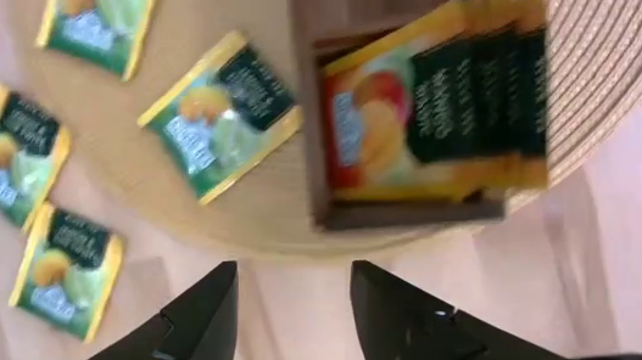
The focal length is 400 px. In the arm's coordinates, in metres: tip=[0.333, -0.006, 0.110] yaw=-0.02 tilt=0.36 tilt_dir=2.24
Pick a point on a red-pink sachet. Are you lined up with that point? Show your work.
Red-pink sachet: at (413, 121)
Where the gripper would land: (333, 231)
Error right in the picture ≈ 0.034 m
Error up in the picture ≈ 0.051 m
Picture right, in the arm's axes = (cos(yaw), sin(yaw)) = (cos(-0.02), sin(-0.02)) = (1.000, -0.020)
Picture up, in the arm's axes = (-sin(yaw), cos(yaw)) = (0.020, 1.000)
Move = error right · picture right + error up · picture up = 0.034 · (1.000, -0.020) + 0.051 · (0.020, 1.000) = (0.035, 0.050) m
Target = tip + move = (0.333, -0.006) + (0.035, 0.050) = (0.368, 0.044) m
Distance to move = √(0.035² + 0.050²) = 0.061 m
Lined up (within 0.02 m)? 0.061 ≥ 0.02, so no
